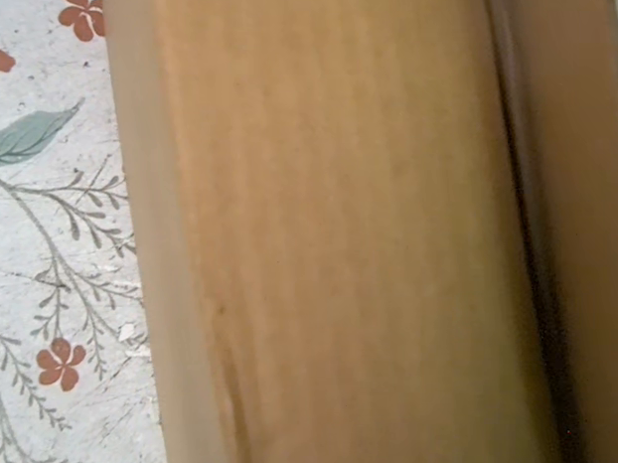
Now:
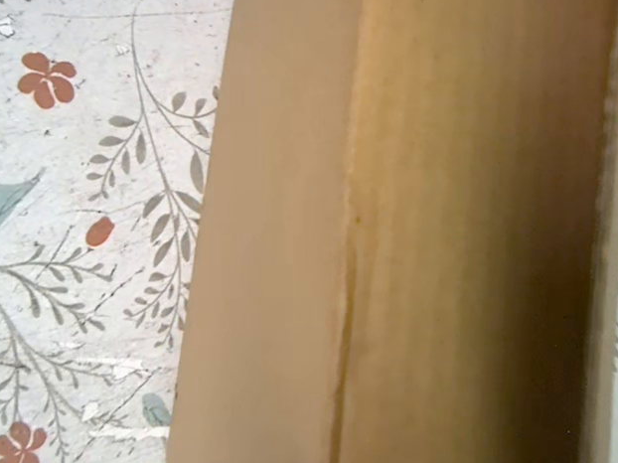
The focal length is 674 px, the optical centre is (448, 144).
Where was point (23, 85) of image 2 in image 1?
[63, 18]
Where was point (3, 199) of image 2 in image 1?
[45, 126]
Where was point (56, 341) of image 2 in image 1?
[94, 263]
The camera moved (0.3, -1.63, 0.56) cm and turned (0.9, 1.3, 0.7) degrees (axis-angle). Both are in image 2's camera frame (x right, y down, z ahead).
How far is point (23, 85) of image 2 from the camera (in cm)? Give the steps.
In image 1: (63, 18)
Lens distortion: small, but non-square pixels can throw off triangulation
Estimated depth: about 21.1 cm
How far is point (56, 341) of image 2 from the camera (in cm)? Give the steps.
In image 1: (94, 263)
Lens distortion: small, but non-square pixels can throw off triangulation
Estimated depth: about 20.7 cm
